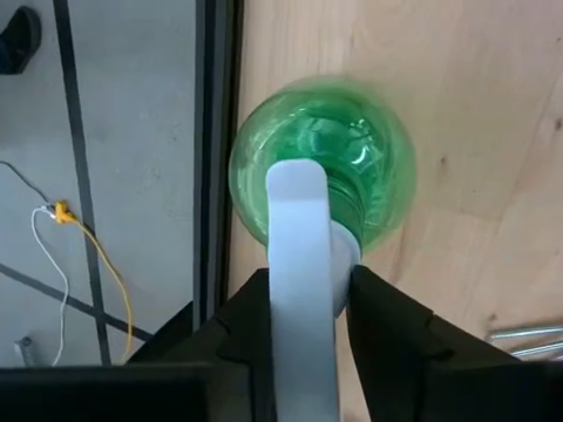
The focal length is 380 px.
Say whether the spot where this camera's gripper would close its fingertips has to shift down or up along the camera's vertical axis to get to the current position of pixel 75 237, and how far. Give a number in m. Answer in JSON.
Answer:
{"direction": "down", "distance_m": 0.104}

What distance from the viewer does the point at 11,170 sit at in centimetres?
177.2

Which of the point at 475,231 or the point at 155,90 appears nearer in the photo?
the point at 475,231

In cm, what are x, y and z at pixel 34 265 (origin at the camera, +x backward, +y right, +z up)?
(-198.8, -133.1, -29.4)

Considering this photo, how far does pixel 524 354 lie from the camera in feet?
0.718

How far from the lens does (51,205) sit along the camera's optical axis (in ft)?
5.728

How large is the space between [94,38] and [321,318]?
151.8 centimetres

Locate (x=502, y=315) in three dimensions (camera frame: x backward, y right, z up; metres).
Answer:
(-0.218, 0.126, -0.060)

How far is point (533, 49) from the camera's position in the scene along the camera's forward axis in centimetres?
17.1

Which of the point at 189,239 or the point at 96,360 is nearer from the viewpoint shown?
the point at 189,239

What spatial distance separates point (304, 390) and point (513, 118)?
0.168 m

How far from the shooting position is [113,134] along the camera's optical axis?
4.671 ft

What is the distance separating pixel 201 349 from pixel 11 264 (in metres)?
2.548

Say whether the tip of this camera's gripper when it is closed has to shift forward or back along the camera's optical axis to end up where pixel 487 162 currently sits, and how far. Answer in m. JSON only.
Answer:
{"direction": "forward", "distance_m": 0.084}

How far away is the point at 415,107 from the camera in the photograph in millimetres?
198

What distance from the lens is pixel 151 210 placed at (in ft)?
4.886

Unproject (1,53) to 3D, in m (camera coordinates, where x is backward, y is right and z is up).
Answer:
(-1.482, -1.124, 0.634)

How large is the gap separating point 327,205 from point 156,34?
4.291ft

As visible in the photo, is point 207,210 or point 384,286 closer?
point 384,286

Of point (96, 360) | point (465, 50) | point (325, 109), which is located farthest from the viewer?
point (96, 360)

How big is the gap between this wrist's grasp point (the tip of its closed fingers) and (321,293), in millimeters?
25

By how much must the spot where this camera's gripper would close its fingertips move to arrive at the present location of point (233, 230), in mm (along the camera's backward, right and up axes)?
(-161, -41, 6)

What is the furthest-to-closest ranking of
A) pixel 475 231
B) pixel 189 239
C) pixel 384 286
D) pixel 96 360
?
pixel 96 360, pixel 189 239, pixel 475 231, pixel 384 286

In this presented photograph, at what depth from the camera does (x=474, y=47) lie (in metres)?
0.179

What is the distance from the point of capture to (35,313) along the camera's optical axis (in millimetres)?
2166

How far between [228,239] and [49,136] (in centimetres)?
164.2

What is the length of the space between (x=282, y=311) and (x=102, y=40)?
1.486 m
